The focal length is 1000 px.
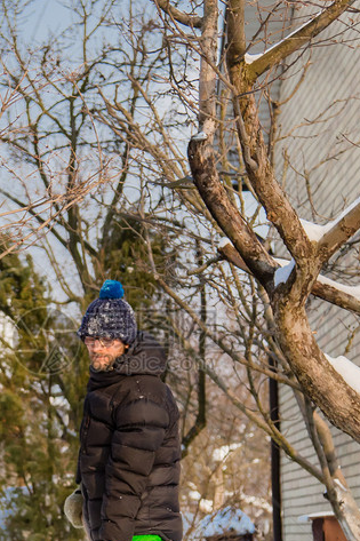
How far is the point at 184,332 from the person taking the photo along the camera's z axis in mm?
12265

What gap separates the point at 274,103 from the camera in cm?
673

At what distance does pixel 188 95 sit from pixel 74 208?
6475 mm

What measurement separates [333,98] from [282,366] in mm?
4712

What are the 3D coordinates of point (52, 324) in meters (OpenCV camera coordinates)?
(-1.66, 0.69, 12.88)

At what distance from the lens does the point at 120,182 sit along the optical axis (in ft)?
38.3

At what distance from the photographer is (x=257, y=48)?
39.2 feet

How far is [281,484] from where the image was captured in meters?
14.7

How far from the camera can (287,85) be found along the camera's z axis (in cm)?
1479

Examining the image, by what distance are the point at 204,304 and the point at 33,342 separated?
2.29 metres

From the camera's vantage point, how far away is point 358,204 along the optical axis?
525cm

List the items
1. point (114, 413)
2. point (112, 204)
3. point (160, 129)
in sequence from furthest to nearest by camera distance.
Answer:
point (112, 204)
point (160, 129)
point (114, 413)

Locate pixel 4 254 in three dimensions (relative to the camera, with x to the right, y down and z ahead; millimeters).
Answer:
(-799, -73, 4517)

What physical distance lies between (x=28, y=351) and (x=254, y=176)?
794 cm

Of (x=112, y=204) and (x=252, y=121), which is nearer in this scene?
(x=252, y=121)

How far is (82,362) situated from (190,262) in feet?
6.82

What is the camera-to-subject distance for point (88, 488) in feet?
15.1

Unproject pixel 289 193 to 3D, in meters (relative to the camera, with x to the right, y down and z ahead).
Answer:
(1.27, -0.89, 11.88)

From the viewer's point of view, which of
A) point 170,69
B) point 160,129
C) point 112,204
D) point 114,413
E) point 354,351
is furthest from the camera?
point 112,204

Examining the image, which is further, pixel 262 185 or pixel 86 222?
pixel 86 222

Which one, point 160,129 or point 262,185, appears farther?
point 160,129

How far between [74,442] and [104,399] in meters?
8.09

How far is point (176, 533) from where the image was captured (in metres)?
4.54
